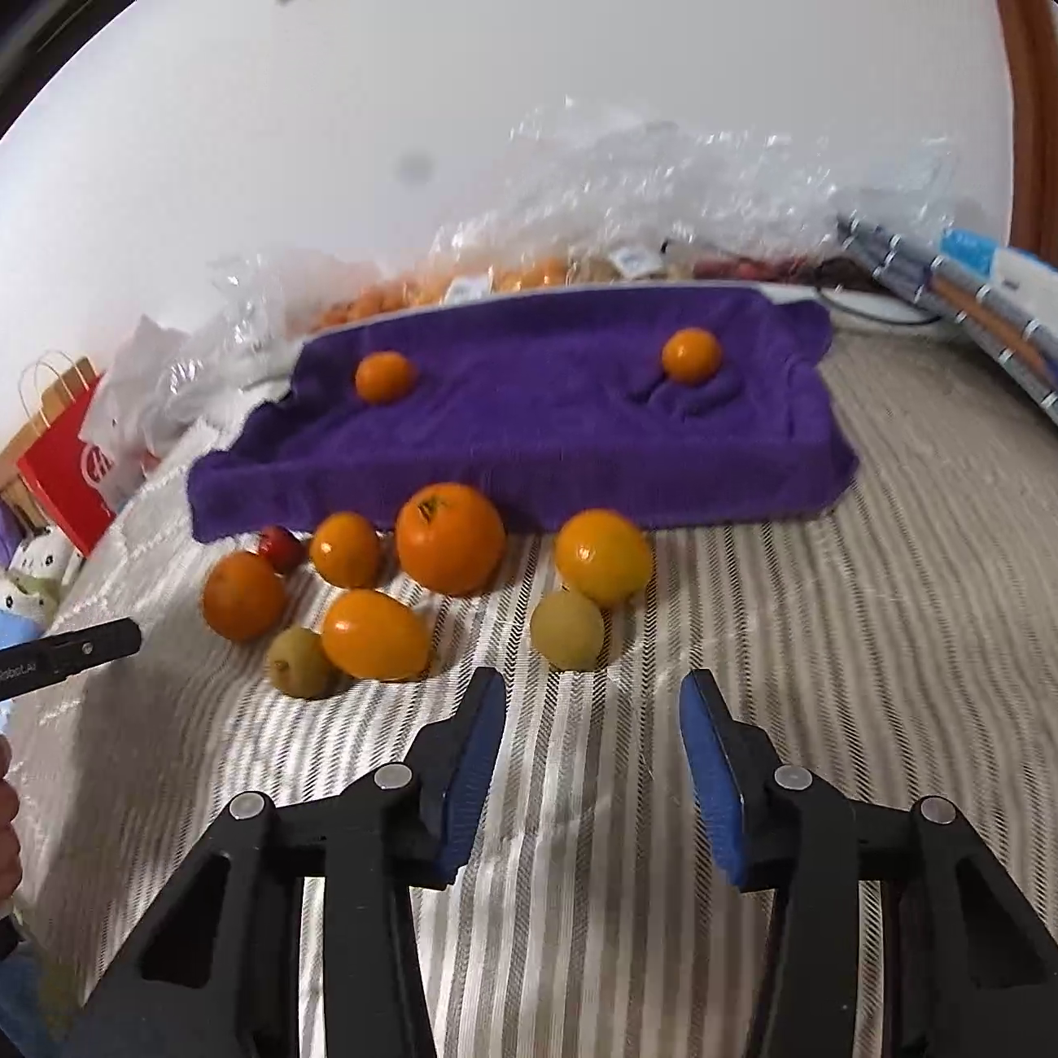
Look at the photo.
How much is the width of the small yellow fruit located at (603, 553) in inches? approximately 1.3 inches
Which sits further from the lens, the yellow-green round fruit located at (566, 626) or the purple towel located at (544, 402)? the purple towel
the yellow-green round fruit located at (566, 626), width
[inches] approximately 0.9 inches
distance from camera to the small yellow fruit located at (603, 553) in inches? approximately 6.4 inches
Range to the orange located at (449, 534) in inches? approximately 6.8 inches
